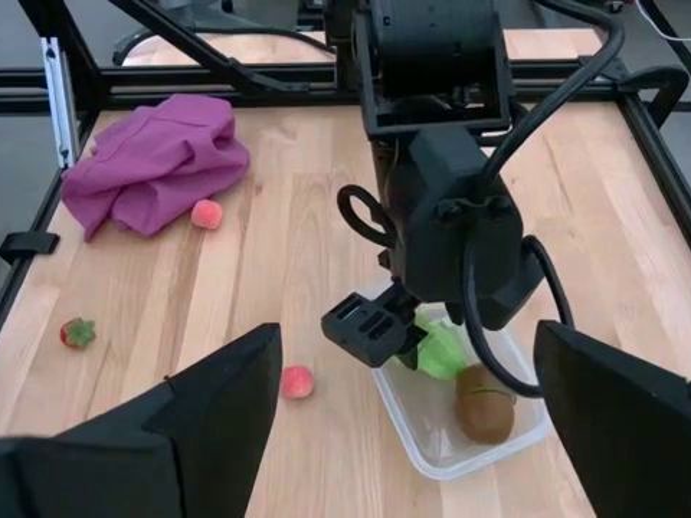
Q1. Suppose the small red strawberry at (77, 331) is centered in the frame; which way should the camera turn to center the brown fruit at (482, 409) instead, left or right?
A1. Right.

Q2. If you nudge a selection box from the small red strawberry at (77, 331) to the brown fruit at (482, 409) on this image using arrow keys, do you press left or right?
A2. Right.

